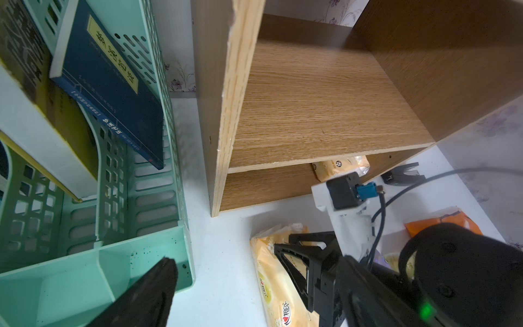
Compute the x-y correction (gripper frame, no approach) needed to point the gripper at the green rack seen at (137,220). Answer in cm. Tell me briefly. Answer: You'd move 18.6 cm left and 11.5 cm down.
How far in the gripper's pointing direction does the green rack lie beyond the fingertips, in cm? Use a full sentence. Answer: In the gripper's forward direction, the gap from the tips to the green rack measures 15.0 cm.
